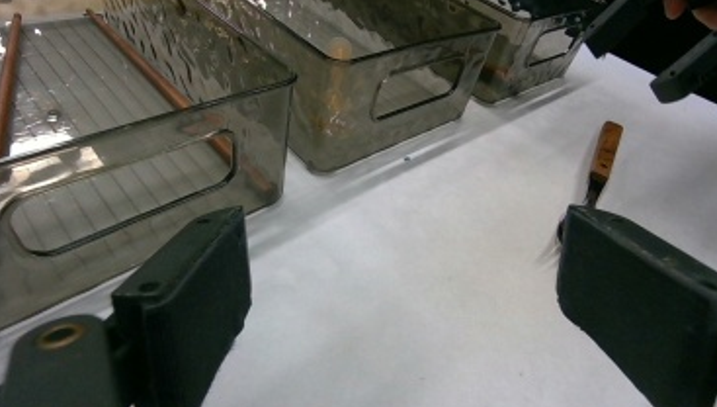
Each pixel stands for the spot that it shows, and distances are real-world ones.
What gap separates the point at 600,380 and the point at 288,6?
0.419m

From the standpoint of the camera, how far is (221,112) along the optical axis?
17.0 cm

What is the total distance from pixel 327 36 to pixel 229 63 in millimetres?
200

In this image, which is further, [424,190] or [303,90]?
[424,190]

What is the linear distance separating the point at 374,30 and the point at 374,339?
11.52 inches

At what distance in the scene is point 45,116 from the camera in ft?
0.832

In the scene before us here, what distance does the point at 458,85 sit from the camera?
299mm

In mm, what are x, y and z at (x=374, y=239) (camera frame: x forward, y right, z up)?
(233, 9, -20)

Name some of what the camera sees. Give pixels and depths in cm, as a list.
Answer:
- fork handle (606, 149): 32.5 cm

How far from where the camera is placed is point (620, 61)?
499 mm

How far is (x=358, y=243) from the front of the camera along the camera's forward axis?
0.229m

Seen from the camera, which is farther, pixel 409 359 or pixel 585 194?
pixel 585 194

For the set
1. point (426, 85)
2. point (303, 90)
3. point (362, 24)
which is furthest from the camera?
point (362, 24)

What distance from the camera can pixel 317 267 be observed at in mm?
214

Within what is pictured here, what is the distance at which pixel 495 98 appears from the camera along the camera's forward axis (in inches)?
14.19

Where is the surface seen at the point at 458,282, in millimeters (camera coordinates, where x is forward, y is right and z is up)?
(222, 52, -42)

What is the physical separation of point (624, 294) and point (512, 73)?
311 millimetres

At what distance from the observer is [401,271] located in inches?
8.69
